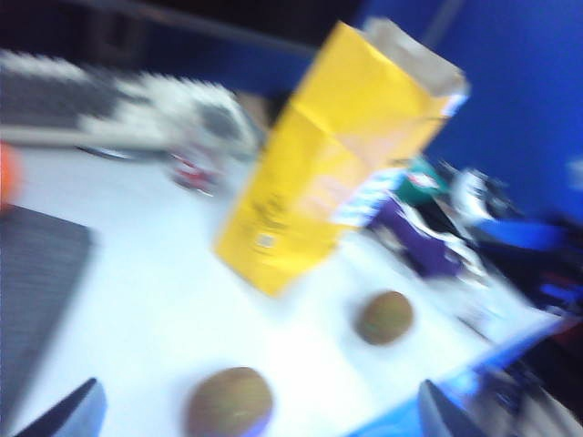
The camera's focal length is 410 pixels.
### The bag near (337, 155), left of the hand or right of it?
Should be right.

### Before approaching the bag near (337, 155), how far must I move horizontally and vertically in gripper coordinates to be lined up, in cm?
You'd move 3.9cm to the right and 4.4cm down.

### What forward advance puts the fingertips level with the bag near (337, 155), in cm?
Around 27.4cm forward.

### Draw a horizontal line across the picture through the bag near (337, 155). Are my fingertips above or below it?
The fingertips appear below the bag near (337, 155) in the picture.

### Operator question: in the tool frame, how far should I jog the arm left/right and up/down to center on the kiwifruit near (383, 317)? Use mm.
You'd move 98mm to the right and 233mm down.

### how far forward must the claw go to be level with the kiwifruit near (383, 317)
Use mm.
Approx. 280mm.

